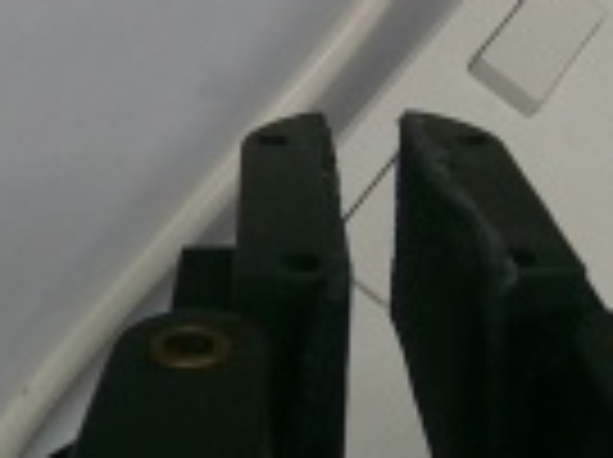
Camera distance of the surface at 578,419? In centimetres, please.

Approximately 7.5 cm

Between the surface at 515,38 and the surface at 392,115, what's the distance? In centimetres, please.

Approximately 2.8 cm

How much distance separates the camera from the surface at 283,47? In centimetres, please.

Approximately 19.4 cm

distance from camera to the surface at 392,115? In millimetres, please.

Approximately 165 mm

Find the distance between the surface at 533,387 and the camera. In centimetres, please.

Approximately 8.1 cm

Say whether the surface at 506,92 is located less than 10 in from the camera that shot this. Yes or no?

Yes

